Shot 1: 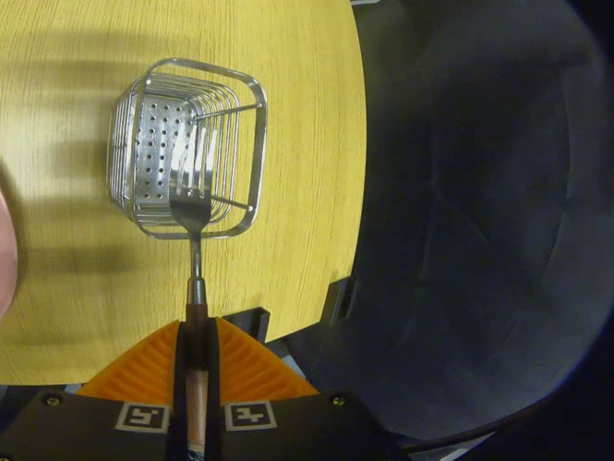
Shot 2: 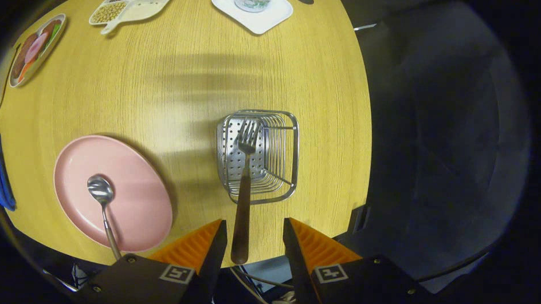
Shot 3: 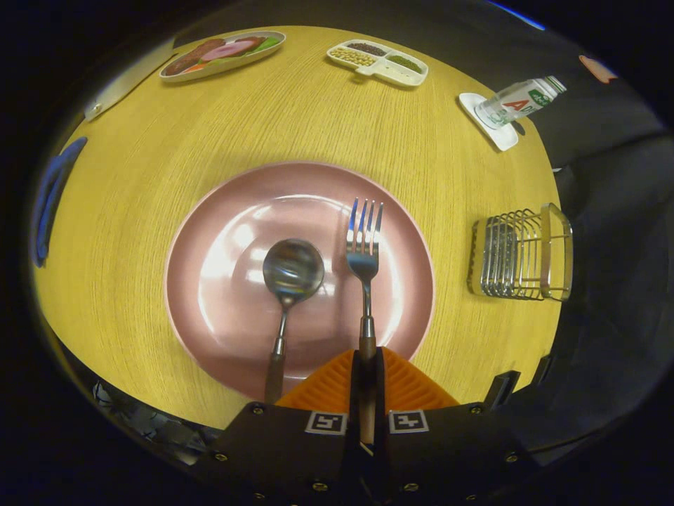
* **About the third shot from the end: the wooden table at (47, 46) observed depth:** 12 centimetres
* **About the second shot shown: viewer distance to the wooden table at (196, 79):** 24 centimetres
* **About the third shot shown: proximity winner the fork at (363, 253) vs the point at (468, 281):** the fork at (363, 253)
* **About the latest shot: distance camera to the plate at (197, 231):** 14 centimetres
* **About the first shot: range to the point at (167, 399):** 7 centimetres
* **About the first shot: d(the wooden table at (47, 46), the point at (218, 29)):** 16 centimetres
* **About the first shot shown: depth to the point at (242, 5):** 23 centimetres
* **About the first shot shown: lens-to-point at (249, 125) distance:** 27 centimetres
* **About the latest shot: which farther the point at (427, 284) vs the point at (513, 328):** the point at (513, 328)
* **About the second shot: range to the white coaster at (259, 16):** 25 centimetres
